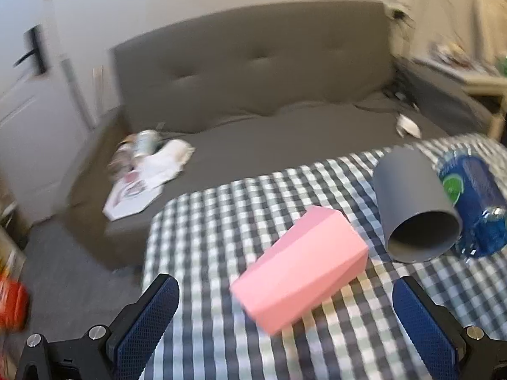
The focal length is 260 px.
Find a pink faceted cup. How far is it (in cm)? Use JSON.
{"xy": [301, 271], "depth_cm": 17.3}
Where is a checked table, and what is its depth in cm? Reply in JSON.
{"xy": [295, 379], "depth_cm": 15.9}
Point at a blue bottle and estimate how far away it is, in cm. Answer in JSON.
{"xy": [475, 205], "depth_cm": 18.7}
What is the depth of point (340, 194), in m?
0.300
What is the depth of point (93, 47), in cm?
72.8
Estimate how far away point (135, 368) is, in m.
0.062
